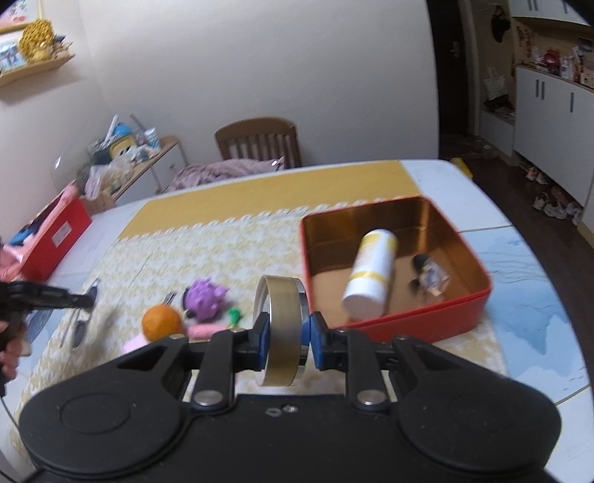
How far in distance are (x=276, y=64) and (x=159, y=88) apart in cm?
58.0

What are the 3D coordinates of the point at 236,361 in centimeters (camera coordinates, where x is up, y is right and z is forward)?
(-3.8, -1.9, 9.1)

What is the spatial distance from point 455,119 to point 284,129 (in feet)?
8.02

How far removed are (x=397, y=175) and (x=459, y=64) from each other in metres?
2.76

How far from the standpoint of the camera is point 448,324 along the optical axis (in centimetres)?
23.2

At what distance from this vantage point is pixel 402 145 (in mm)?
1211

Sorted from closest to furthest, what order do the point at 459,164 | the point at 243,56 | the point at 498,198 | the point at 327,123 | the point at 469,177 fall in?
the point at 243,56
the point at 327,123
the point at 469,177
the point at 459,164
the point at 498,198

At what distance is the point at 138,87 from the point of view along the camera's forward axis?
1040mm

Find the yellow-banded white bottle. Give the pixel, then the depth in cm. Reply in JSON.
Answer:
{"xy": [371, 277], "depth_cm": 27.2}

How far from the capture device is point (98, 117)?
101.6 cm

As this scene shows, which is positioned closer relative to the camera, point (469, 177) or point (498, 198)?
point (469, 177)

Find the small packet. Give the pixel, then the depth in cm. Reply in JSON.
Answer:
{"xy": [432, 279], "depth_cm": 27.5}

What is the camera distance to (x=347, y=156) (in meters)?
1.27

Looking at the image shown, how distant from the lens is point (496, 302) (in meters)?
0.27

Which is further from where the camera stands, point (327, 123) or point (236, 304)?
point (327, 123)

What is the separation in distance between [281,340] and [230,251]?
0.34m

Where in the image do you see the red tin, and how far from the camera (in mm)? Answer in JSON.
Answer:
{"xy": [408, 323], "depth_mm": 224}

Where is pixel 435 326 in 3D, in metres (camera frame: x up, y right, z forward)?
(-0.069, 0.137, 0.232)

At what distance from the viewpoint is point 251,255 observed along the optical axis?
16.86 inches

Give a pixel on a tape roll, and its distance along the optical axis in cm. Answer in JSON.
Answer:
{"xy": [281, 330], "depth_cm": 12.8}

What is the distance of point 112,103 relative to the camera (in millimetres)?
1073
